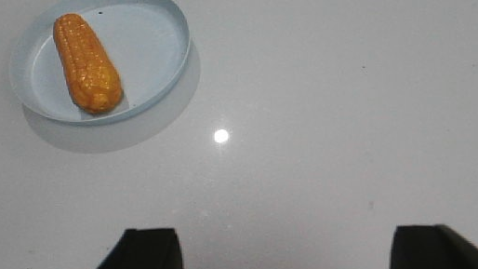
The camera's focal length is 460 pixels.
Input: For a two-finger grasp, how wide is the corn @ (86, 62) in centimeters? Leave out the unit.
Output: 4.2
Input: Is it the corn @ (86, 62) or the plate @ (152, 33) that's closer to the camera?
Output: corn
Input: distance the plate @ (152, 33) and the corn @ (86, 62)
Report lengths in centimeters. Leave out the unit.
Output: 9.5
